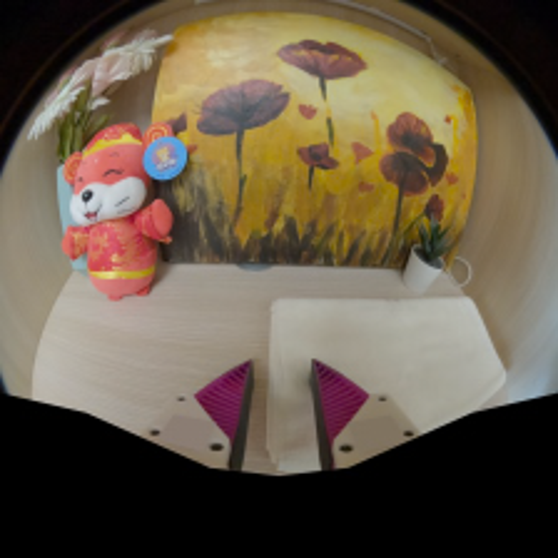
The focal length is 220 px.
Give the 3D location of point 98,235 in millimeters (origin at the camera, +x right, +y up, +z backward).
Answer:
(-202, 48, -175)

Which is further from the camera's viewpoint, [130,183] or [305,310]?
[305,310]

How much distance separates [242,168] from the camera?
223mm

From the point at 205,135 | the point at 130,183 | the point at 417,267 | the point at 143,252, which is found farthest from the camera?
the point at 417,267

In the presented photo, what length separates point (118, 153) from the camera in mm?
147

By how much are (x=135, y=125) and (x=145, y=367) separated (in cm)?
27.2

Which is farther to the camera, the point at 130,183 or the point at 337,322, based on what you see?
the point at 337,322

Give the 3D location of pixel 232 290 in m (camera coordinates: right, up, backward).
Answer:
(-0.058, -0.015, -0.265)

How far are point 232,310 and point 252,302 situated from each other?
2.5 centimetres

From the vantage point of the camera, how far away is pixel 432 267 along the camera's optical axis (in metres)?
0.24

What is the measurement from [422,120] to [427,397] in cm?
33.6

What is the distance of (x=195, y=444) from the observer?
61mm

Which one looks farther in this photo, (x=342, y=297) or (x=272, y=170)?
(x=342, y=297)

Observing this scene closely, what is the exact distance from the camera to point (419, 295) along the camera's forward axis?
278mm

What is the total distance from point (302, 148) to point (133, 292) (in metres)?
0.27

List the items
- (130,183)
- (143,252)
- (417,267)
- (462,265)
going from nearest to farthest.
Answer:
1. (130,183)
2. (143,252)
3. (417,267)
4. (462,265)

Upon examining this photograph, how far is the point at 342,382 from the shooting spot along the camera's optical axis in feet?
0.40

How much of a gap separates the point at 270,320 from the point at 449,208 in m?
0.32

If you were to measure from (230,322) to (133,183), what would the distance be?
18.6 centimetres

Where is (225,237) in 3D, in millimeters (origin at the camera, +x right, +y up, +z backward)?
(-69, 52, -269)

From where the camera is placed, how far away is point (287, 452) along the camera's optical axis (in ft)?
0.45

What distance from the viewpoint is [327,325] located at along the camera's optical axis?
235mm

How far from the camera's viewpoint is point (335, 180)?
23.5 centimetres
